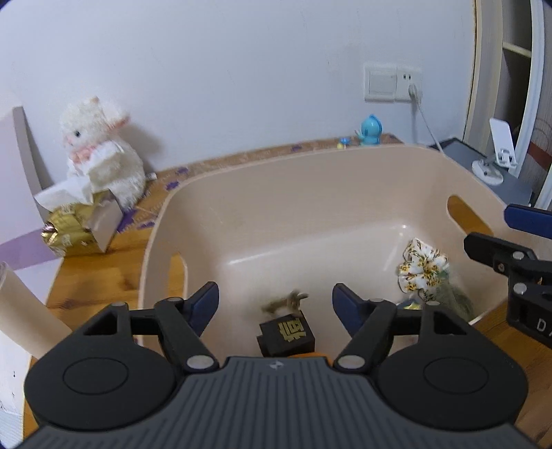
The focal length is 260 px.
How far into the scene is the point at 306,375, counting from the camera?
5.4 centimeters
Which is closer: the point at 352,121, the point at 429,265?
the point at 429,265
Give the depth of the point at 193,190 relative to the camera.
23.9 centimeters
Is distance camera to the point at 302,307 smaller than 10 centimeters?
no
The point at 435,276: less than 10 centimeters from camera?
no
Give me the depth of the point at 240,350.
22.2 centimeters
